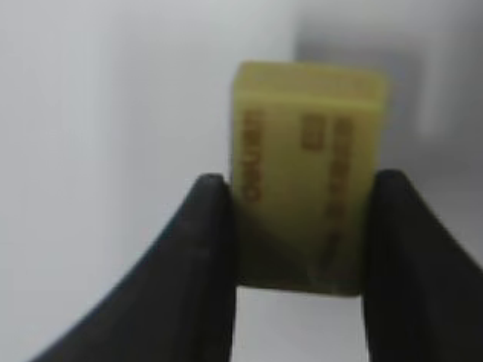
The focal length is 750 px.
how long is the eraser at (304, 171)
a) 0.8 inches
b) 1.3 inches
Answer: b
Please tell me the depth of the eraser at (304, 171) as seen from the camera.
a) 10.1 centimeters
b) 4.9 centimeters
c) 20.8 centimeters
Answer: a
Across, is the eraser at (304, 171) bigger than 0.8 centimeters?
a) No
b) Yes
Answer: b
